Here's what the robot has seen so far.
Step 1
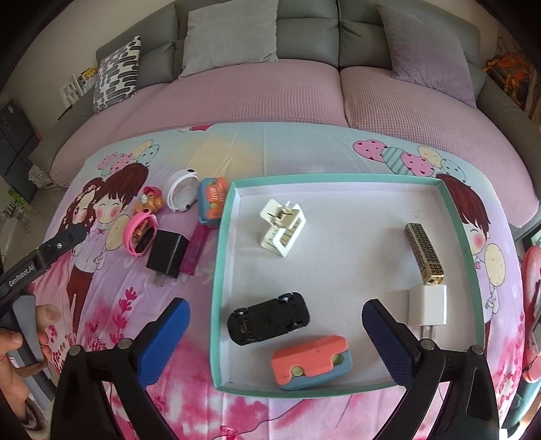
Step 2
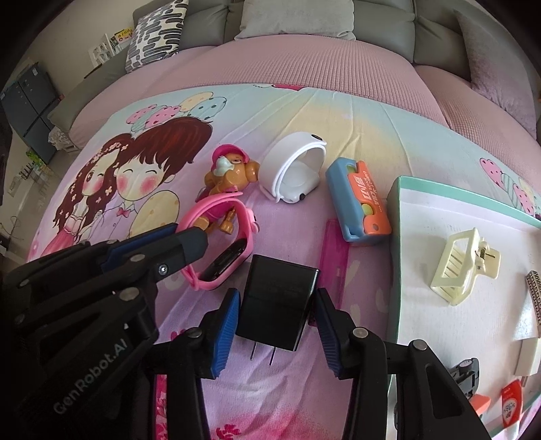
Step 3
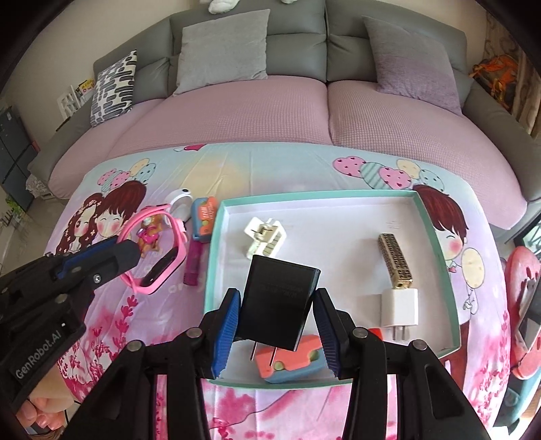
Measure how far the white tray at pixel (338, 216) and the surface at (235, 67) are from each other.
73.0 centimetres
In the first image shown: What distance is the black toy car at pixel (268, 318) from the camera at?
17.2 centimetres
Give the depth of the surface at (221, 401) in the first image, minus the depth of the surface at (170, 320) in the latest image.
-7.3 centimetres
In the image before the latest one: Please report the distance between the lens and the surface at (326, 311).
9.4 centimetres
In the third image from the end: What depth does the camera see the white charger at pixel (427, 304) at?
15.3 centimetres
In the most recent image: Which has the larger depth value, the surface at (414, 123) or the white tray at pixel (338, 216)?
The surface at (414, 123)
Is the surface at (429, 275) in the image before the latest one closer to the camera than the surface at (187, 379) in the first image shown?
Yep
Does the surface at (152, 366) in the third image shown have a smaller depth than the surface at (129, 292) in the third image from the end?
Yep
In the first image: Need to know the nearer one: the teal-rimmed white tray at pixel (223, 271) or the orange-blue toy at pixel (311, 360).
The orange-blue toy
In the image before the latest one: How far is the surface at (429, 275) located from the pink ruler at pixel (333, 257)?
8.0 centimetres
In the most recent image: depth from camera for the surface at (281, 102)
49.9 centimetres
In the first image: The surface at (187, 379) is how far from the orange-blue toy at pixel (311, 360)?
13.4 centimetres
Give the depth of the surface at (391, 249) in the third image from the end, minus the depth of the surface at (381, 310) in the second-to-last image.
8.4 centimetres
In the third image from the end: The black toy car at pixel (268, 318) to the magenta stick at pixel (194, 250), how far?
12.5 centimetres
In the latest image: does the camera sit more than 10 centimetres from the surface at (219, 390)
Yep
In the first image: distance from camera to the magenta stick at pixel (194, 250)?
23.8 centimetres
